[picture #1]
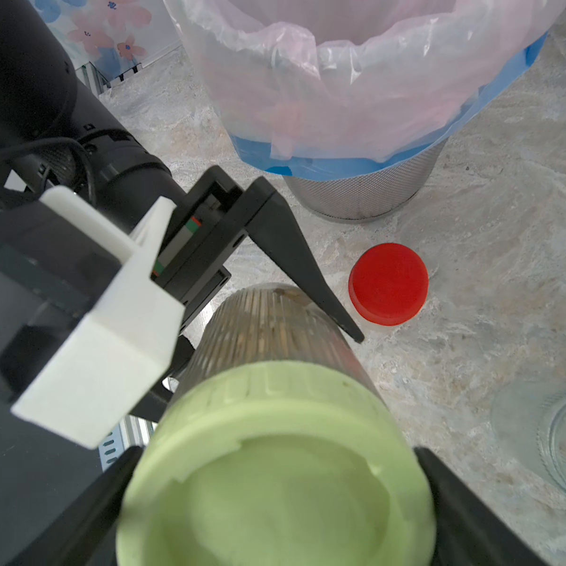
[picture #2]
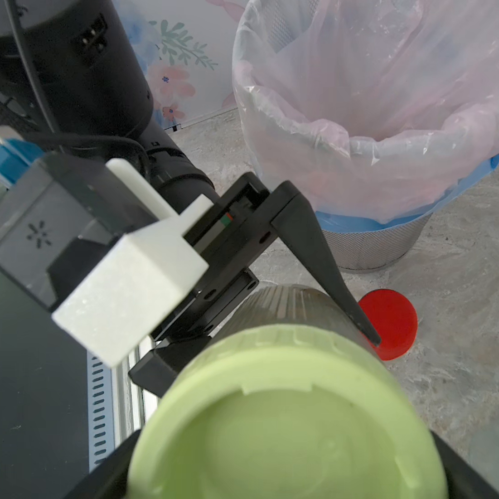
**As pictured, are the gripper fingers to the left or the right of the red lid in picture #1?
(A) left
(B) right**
(A) left

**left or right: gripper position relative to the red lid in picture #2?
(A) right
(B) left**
(B) left

